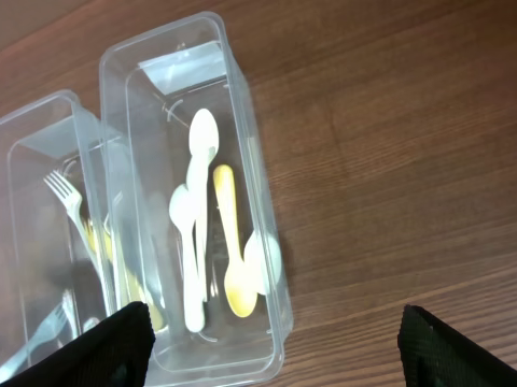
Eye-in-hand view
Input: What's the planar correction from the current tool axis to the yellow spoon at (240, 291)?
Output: left by 3.6 cm, down by 16.5 cm
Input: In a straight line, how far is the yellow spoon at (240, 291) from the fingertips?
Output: 26.5 cm
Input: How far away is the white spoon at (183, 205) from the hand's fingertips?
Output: 31.2 cm
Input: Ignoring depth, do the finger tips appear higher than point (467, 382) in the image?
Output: yes
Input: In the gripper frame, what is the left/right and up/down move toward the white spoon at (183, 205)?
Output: left by 10.4 cm, down by 10.4 cm
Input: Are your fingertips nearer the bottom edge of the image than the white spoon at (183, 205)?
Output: yes
